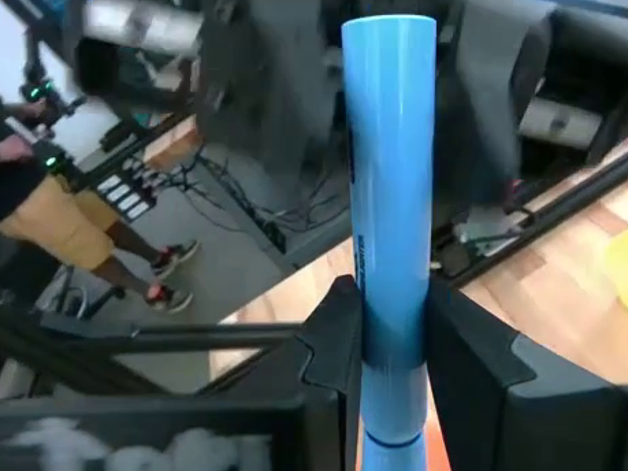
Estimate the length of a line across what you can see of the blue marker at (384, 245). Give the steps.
True span ≈ 1.5 cm
Opposite edges: (355, 245), (428, 245)
Span in the image = 428 - 355 = 73 px
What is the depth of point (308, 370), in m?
0.06
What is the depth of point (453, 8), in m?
0.14
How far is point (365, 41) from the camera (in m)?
0.08
